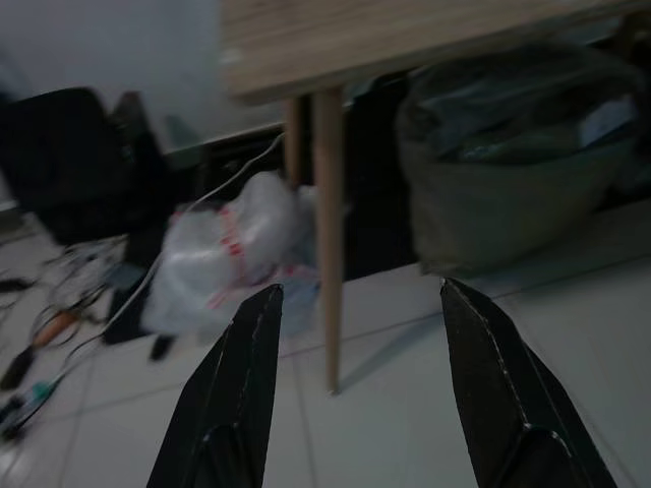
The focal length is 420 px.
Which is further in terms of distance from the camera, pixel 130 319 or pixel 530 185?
pixel 130 319

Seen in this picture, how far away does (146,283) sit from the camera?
1156mm

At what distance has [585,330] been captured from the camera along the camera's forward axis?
34.72 inches

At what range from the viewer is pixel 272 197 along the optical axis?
1016 millimetres

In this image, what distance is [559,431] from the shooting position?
66 mm

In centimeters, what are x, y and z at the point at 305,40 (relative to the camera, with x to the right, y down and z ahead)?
(-2.9, -24.7, 50.7)

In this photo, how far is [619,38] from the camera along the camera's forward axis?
1.033m

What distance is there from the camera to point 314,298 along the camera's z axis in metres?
1.059

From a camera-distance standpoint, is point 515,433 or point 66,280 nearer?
point 515,433

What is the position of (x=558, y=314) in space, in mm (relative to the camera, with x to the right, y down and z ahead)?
(514, 163, 922)

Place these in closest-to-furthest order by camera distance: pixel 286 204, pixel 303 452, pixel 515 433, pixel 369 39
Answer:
pixel 515 433, pixel 369 39, pixel 303 452, pixel 286 204

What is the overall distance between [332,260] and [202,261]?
38.7 cm

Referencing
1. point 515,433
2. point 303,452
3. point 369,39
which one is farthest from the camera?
point 303,452

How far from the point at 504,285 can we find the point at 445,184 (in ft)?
1.044

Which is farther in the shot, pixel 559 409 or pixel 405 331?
pixel 405 331

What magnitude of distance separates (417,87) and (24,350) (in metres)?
1.180

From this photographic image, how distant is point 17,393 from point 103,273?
0.382m

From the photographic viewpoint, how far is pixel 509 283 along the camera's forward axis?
3.303ft

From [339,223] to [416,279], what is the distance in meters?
0.466

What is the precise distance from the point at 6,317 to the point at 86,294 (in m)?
0.223

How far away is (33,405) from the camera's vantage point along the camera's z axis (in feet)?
3.068

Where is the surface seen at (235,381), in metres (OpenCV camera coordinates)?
(-0.017, 0.025, 0.073)

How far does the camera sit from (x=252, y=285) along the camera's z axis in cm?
100.1
